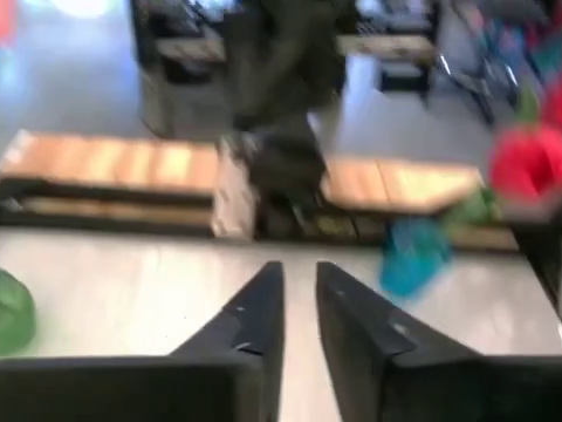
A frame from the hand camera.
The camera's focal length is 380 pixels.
Find the distance between the spot at x=506, y=216 and the camera.
[A] 0.83 metres
[B] 0.57 metres
[C] 0.26 metres
[D] 0.38 metres

B

What distance separates the spot at x=275, y=103 from the camera?
[A] 0.68 metres
[B] 0.31 metres
[C] 0.21 metres
[D] 0.46 metres

C

Is the spot at x=453, y=110 more remote from the camera than the spot at x=447, y=332?
[A] No
[B] Yes

B

From where this photo was taken, how far away is the spot at x=134, y=109?
[A] 3.64 metres
[B] 2.03 metres
[C] 1.13 metres

B

So how far away from us is the spot at x=189, y=102 in this picture?
[A] 2.04 metres
[B] 4.13 metres

A

Range to the spot at x=101, y=106?
[A] 6.57 metres
[B] 3.65 metres
[C] 1.12 metres
[D] 2.02 metres

D

Length of the straight line joining the spot at x=189, y=102 and the spot at x=134, y=109?
[A] 0.55 metres
[B] 0.30 metres
[C] 1.02 metres

B

